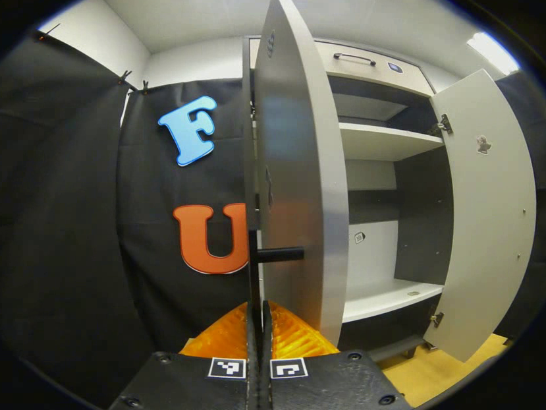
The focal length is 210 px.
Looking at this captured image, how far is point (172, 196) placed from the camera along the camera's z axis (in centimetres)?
76.1

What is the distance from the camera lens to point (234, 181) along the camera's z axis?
2.611ft

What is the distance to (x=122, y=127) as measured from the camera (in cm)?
74.0

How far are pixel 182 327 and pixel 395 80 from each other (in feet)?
3.965

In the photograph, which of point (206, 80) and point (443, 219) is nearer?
point (443, 219)

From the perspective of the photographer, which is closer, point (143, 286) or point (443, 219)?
point (443, 219)

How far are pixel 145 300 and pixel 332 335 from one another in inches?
35.90

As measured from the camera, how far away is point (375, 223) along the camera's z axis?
2.061 feet

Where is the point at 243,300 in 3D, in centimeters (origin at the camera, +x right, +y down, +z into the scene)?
(-11.8, 44.3, 77.9)

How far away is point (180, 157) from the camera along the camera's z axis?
2.518ft

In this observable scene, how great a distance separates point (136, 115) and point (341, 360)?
3.669 feet

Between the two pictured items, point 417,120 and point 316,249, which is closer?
point 316,249

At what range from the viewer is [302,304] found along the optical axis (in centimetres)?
14.4

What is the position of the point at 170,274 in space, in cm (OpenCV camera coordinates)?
(-41.2, 31.8, 73.6)

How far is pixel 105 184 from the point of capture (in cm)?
68.0

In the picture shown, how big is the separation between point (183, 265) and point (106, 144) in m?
0.692

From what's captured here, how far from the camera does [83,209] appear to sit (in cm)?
55.5
